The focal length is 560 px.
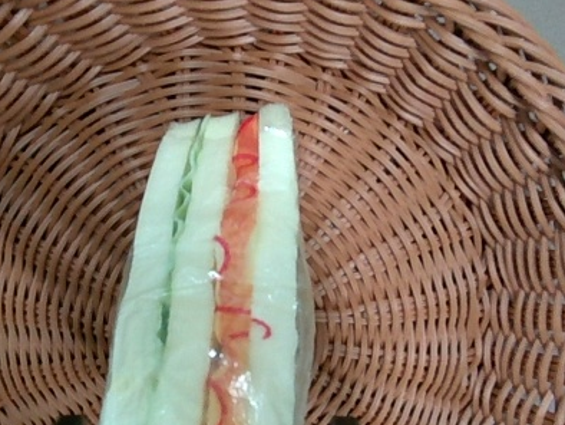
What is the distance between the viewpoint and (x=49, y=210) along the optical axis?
21.9 centimetres

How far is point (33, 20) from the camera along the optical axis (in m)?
0.183

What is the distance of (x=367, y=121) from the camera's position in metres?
0.219

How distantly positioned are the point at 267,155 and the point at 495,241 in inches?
3.98

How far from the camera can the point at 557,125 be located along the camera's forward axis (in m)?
0.176

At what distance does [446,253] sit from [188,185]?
11.0 centimetres

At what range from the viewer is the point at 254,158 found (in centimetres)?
18.0

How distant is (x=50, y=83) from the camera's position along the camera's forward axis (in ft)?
0.676

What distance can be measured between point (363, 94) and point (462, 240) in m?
0.070

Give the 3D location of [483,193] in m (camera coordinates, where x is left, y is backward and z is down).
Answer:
(-0.076, -0.215, -0.007)

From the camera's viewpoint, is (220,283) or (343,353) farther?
(343,353)

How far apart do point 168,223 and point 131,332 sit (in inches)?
1.42

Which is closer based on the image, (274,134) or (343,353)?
(274,134)

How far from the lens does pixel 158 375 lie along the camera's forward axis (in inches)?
5.36

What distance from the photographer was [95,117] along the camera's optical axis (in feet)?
0.703

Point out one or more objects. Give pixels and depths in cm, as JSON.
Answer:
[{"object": "basket", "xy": [479, 193], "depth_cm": 21.6}, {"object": "sandwich", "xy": [211, 365], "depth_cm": 13.7}]

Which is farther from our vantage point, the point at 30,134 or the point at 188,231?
the point at 30,134

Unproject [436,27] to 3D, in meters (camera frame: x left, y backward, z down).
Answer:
(-0.048, -0.181, -0.057)
